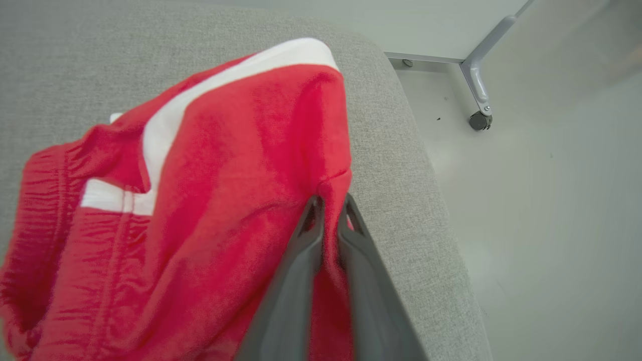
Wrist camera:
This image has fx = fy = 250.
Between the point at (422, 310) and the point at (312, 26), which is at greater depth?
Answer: the point at (312, 26)
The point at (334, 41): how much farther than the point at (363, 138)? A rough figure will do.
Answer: 4 centimetres
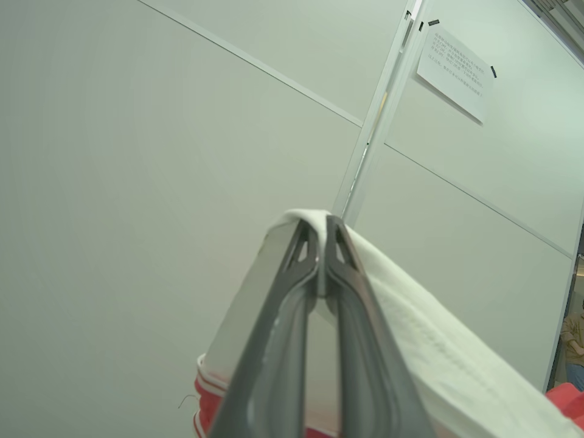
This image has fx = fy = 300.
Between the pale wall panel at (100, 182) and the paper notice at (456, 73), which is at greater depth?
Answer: the paper notice
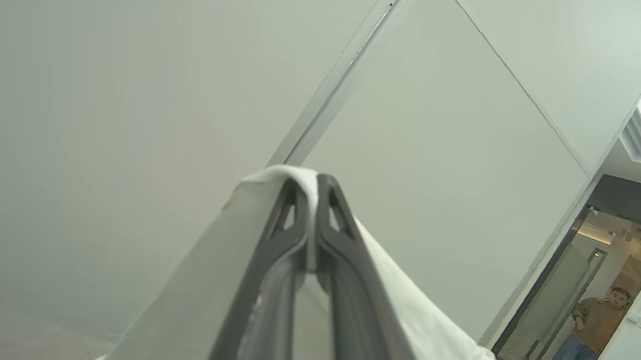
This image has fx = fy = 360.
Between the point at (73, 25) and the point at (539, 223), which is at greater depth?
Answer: the point at (539, 223)
